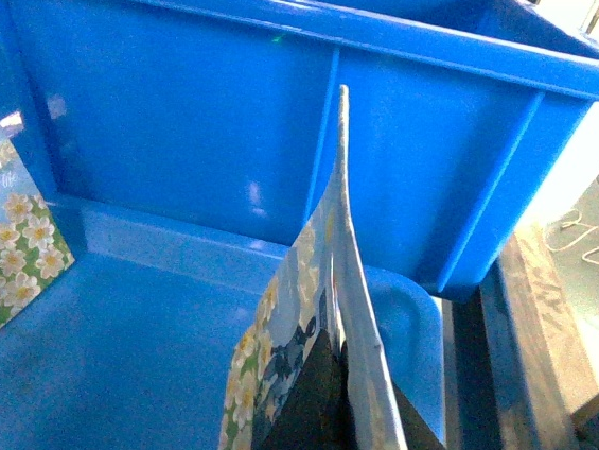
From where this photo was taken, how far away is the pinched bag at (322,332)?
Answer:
9.0 cm
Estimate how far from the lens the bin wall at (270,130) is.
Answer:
23.6 cm
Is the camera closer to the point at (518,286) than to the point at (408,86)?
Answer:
no
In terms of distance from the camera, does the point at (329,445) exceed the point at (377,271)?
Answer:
no
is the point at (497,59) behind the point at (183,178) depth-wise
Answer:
no
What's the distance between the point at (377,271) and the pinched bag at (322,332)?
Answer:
19.2 cm
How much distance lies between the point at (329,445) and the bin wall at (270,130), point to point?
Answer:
19.4 cm
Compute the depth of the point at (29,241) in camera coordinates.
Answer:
24.5 cm
